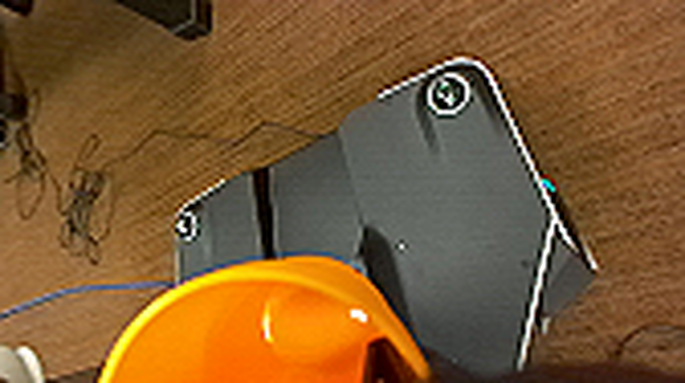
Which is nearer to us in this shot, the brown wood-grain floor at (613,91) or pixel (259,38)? The brown wood-grain floor at (613,91).
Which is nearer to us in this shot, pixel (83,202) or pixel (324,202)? Pixel (324,202).
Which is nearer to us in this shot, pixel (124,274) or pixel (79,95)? Pixel (124,274).
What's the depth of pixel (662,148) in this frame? 58.1 cm.
